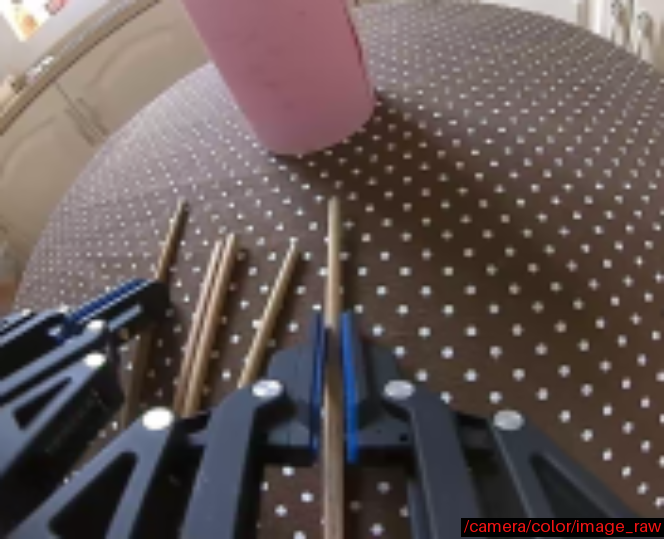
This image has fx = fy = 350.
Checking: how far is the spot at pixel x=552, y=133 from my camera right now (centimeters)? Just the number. 14.9
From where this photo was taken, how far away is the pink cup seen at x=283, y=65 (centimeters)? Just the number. 14.4
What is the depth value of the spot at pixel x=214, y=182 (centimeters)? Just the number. 20.5
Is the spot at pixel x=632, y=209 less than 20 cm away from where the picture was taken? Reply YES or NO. YES
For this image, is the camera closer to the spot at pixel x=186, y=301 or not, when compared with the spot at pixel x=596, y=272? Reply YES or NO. NO
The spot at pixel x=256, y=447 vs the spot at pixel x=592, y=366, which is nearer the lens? spot at pixel x=256, y=447
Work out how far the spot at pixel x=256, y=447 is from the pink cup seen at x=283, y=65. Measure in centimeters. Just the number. 15.3
